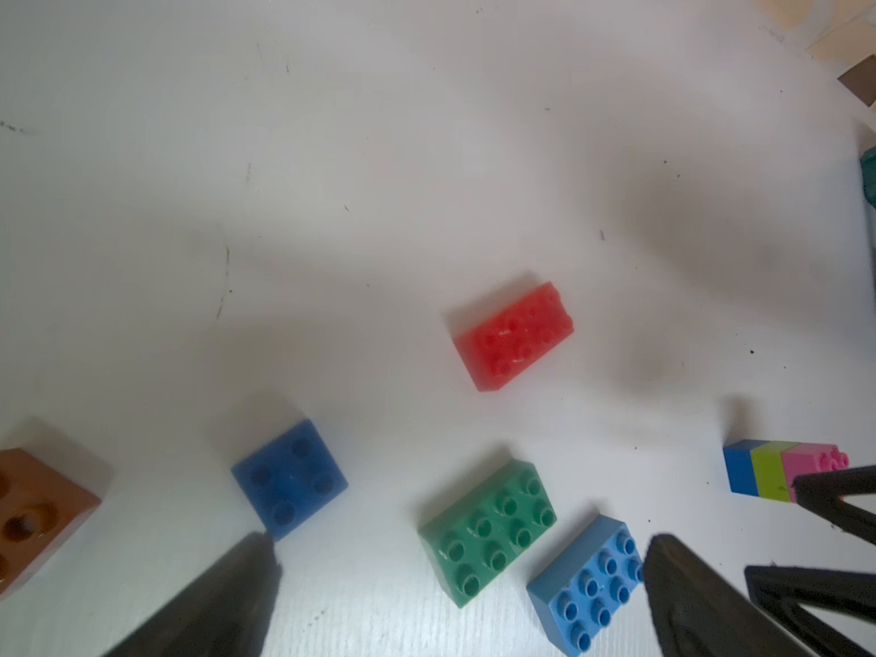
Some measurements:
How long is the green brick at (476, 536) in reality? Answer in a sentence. The actual length of the green brick at (476, 536) is close to 6.4cm.
